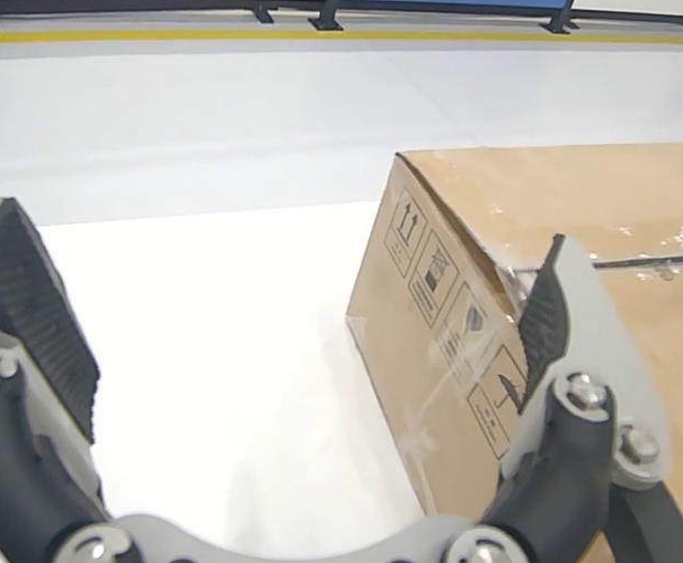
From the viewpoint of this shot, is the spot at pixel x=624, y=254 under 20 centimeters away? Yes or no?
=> no
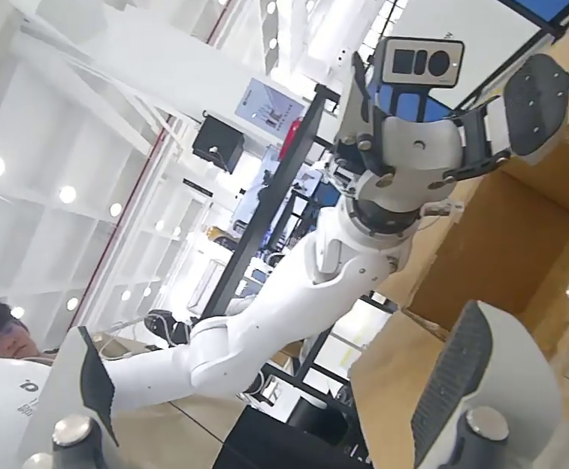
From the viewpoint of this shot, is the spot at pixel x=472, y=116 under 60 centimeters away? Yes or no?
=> yes
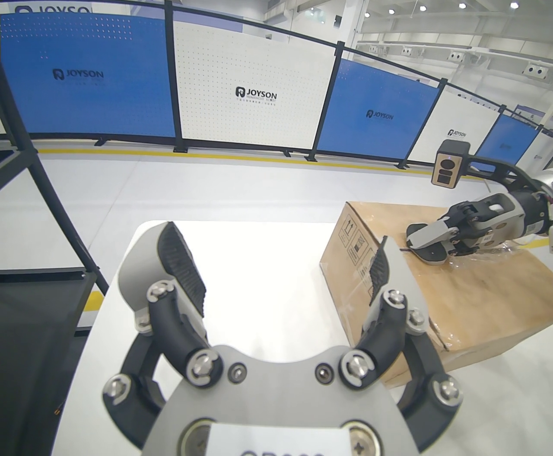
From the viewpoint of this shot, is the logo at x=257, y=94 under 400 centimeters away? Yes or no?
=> yes
